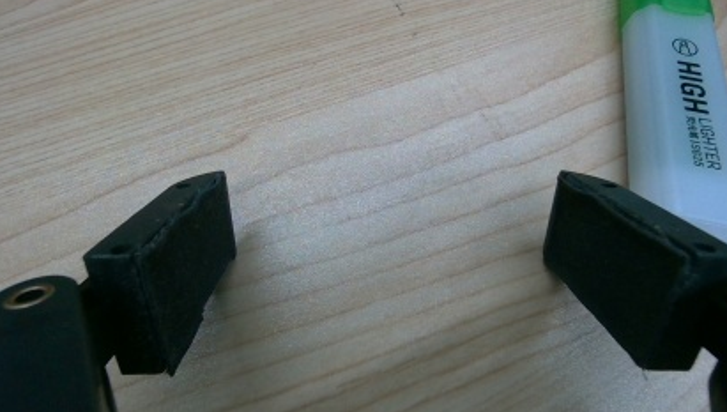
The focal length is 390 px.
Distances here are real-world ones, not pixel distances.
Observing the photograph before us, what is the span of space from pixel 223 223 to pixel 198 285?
16 millimetres

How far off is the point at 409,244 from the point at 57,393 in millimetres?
76

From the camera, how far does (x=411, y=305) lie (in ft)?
0.318

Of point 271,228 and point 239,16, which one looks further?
point 239,16

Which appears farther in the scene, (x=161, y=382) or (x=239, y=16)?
(x=239, y=16)

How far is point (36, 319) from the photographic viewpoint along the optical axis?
5.6cm

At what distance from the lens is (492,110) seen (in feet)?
0.396

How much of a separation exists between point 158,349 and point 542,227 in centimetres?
9.5

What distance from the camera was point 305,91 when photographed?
0.123 meters

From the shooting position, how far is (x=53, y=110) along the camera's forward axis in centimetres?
12.0

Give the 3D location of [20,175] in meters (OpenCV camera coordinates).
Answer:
(-0.100, -0.009, 0.111)

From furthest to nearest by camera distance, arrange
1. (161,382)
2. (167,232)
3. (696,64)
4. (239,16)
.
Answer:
(239,16)
(696,64)
(161,382)
(167,232)

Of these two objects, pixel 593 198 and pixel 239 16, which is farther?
pixel 239 16

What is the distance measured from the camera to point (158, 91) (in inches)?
4.84

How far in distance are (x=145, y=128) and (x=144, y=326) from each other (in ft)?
0.247

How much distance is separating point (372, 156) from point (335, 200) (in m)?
0.018

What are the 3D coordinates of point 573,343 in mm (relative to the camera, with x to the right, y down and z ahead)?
(51, 34, 93)

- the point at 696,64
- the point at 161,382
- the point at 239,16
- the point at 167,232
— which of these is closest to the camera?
the point at 167,232

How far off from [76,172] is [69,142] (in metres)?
0.012

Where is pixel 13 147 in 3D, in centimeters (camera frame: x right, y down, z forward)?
(-10.5, -1.8, 11.5)

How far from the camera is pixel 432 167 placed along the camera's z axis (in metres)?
0.113

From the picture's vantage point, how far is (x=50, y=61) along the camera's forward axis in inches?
5.03

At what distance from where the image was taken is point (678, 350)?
6.3 centimetres
